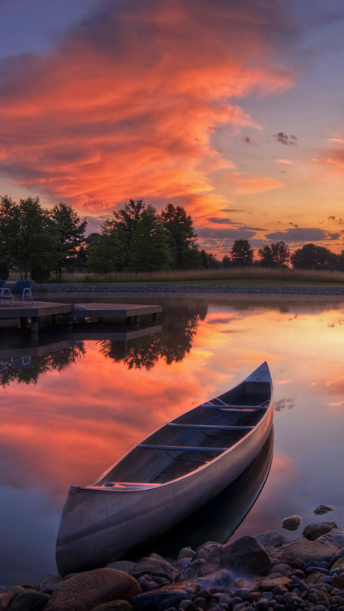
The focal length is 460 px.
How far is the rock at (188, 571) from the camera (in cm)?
271.5
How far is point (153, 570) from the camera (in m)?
2.688
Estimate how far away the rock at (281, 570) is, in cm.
260.2
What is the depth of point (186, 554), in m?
2.967
